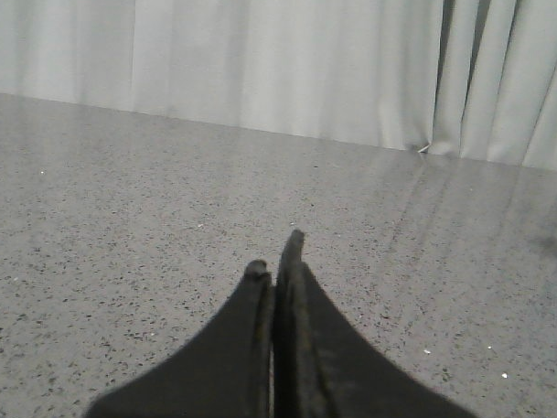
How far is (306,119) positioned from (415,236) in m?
0.396

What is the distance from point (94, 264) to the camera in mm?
310

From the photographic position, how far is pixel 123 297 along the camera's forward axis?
280 mm

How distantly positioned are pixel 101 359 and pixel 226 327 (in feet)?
0.570

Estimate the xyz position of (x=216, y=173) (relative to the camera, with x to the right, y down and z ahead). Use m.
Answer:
(-0.074, -0.042, 0.532)

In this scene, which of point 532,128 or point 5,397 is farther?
point 532,128

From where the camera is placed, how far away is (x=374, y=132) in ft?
2.588

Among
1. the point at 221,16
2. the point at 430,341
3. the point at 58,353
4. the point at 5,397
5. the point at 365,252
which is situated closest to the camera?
the point at 5,397

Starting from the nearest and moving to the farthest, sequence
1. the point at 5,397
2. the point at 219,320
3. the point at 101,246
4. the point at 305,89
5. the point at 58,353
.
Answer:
the point at 219,320
the point at 5,397
the point at 58,353
the point at 101,246
the point at 305,89

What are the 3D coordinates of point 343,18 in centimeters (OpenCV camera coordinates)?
(10.4, -30.4, 70.8)

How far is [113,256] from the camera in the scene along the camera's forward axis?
0.324m

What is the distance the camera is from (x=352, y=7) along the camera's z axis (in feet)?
2.301

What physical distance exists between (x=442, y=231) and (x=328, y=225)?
12.1 centimetres

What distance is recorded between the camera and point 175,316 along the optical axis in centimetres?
27.0

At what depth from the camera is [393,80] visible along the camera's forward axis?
748mm

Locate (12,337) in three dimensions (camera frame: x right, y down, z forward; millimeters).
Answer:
(-137, 66, 236)

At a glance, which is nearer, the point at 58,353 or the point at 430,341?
the point at 58,353

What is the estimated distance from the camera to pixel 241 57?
0.733 m

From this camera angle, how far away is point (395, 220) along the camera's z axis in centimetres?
46.8

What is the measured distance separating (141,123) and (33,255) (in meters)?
0.435

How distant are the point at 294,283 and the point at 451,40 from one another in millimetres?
739

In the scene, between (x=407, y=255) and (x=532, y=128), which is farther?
(x=532, y=128)

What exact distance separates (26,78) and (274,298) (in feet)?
2.592
